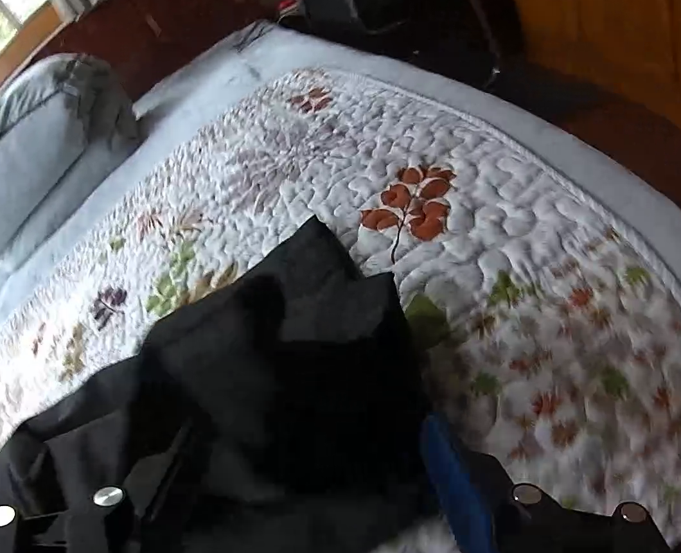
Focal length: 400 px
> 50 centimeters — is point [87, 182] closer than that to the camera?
no
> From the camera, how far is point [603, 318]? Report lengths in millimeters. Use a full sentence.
The camera sees point [603, 318] at a depth of 156 millimeters.
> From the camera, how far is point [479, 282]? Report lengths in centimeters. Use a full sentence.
Point [479, 282] lies at roughly 19.8 centimeters from the camera.
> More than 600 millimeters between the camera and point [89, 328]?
no
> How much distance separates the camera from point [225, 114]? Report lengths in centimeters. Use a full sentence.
Point [225, 114] lies at roughly 65.4 centimeters from the camera.
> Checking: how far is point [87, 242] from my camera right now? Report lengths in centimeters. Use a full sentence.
From the lens, point [87, 242] is about 66.1 centimeters away.
